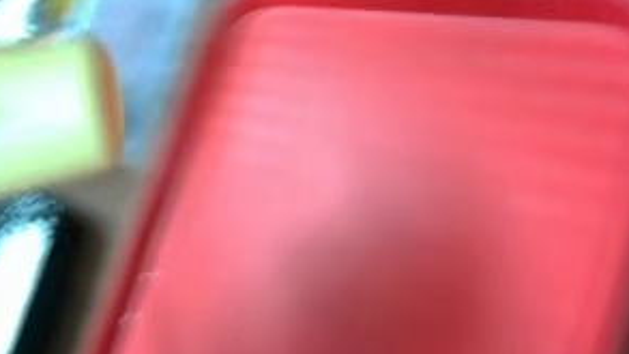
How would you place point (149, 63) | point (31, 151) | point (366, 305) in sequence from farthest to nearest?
point (149, 63) > point (366, 305) > point (31, 151)

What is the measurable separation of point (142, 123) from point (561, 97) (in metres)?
0.293

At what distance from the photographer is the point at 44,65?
26.4cm

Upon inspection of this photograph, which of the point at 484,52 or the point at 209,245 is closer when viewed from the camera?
the point at 484,52

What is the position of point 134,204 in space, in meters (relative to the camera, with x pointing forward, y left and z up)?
(0.502, 0.134, -0.021)

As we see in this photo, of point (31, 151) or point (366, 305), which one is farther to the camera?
point (366, 305)

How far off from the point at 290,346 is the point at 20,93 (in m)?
0.213

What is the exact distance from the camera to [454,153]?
14.83 inches

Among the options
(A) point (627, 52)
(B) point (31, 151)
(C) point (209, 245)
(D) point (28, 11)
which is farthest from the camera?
(D) point (28, 11)

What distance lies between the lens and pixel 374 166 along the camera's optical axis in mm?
400

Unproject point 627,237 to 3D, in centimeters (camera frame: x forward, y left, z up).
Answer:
(32.1, -13.4, -2.6)

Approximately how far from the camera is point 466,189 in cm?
36.8

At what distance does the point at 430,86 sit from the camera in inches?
15.51

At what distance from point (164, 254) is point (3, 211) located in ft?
0.690

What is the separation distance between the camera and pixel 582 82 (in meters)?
0.351

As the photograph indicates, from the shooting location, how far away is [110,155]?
27.7cm

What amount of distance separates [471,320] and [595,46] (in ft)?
0.474

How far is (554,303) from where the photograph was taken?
331 millimetres

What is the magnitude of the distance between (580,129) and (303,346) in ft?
0.594

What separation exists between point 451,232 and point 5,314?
1.237 feet

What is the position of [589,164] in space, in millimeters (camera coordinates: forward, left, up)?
(340, -125, 6)

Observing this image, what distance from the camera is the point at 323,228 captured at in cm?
40.6
